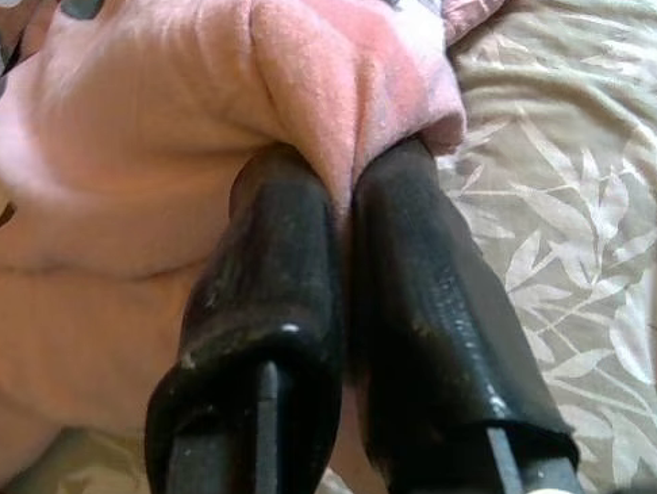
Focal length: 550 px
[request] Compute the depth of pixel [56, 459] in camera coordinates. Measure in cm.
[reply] Roughly 26.6 cm from the viewpoint.
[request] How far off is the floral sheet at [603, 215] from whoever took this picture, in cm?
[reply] Roughly 28.7 cm from the viewpoint.
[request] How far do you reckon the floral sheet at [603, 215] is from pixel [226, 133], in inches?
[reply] I'd say 10.1 in.
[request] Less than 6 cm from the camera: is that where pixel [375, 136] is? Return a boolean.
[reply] False
